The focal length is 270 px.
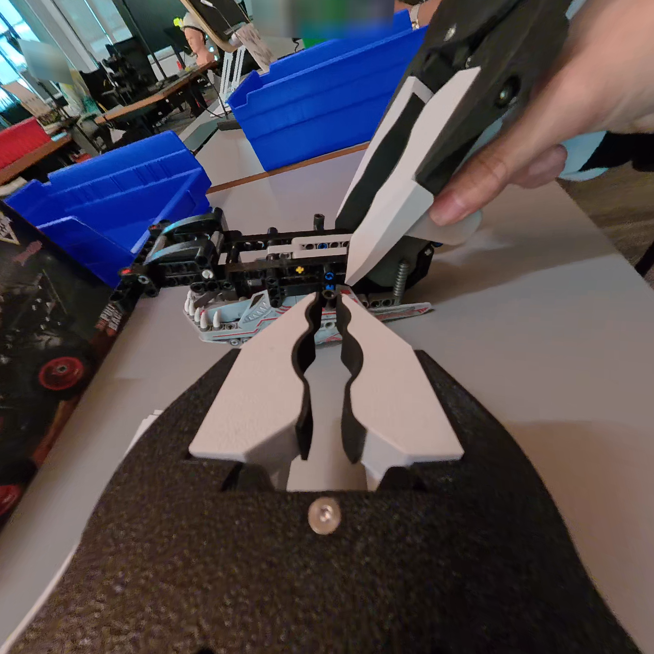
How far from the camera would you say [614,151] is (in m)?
0.142

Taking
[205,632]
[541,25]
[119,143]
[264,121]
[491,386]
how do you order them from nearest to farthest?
[205,632] → [541,25] → [491,386] → [264,121] → [119,143]

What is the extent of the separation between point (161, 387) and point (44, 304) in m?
0.125

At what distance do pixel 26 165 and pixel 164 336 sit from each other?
72.71 inches

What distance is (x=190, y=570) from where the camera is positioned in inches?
1.71

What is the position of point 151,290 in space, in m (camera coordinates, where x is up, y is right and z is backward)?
(0.020, -0.095, -0.148)

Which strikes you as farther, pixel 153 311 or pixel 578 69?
pixel 153 311

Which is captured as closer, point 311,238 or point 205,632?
point 205,632

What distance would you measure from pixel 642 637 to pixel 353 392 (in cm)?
13.6

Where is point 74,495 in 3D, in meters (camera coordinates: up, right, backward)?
(-0.119, -0.179, -0.194)

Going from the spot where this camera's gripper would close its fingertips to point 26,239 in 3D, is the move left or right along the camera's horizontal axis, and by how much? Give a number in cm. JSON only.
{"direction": "left", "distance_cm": 25.4}

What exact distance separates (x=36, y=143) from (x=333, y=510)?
2320mm

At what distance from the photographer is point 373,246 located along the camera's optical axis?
13.9cm

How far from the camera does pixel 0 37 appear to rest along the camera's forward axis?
456.1cm

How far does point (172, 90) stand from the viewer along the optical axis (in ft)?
7.638

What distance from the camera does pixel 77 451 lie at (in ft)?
0.714

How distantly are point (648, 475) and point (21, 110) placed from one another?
22.628ft

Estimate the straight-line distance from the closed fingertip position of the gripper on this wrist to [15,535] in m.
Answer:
0.269

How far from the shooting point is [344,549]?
0.150ft

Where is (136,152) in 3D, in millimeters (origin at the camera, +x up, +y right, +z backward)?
(252, -276, -397)

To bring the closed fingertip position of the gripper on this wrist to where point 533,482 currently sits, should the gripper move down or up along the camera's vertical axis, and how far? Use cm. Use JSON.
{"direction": "down", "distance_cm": 4.8}

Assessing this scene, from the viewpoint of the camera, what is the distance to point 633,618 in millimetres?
98

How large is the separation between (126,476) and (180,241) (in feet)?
0.467

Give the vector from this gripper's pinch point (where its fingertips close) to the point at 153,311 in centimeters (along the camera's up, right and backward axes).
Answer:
(0.3, -19.4, -15.4)

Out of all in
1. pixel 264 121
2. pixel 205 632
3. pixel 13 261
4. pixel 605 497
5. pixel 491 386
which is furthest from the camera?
pixel 264 121

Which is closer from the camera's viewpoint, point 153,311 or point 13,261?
point 13,261

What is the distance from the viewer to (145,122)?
2600 mm
